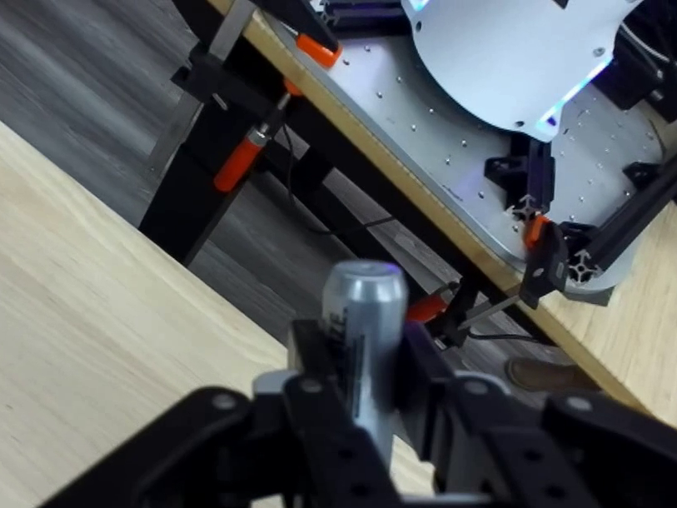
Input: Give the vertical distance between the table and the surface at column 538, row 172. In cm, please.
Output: It's 3 centimetres up.
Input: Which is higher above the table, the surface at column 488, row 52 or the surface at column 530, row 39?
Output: The surface at column 530, row 39 is higher.
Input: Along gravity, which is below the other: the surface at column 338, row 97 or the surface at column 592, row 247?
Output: It's the surface at column 338, row 97.
